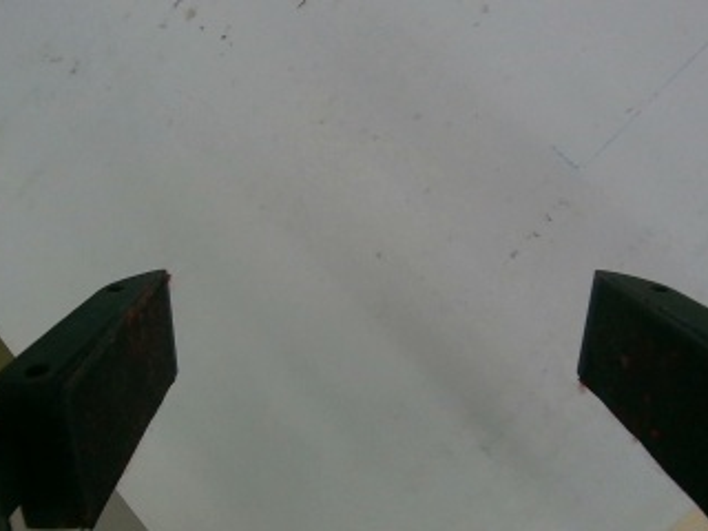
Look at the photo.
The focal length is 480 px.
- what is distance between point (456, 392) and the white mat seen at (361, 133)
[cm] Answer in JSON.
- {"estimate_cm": 12.7}
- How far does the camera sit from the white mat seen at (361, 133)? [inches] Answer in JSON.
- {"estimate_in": 9.1}
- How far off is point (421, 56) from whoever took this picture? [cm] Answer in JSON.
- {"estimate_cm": 22.9}
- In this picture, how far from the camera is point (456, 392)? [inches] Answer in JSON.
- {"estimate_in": 8.4}
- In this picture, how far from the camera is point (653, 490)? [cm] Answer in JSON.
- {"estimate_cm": 20.0}
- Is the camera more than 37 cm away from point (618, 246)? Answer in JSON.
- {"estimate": false}
